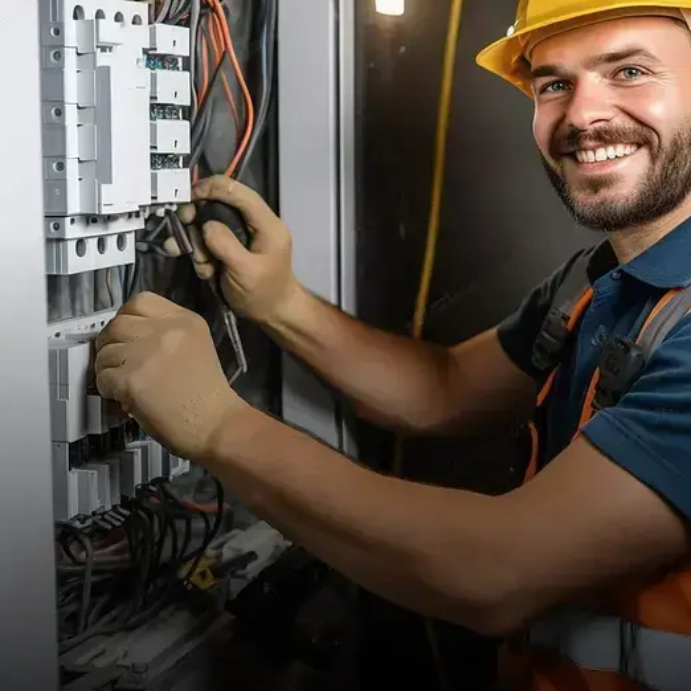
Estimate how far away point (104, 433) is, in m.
1.02
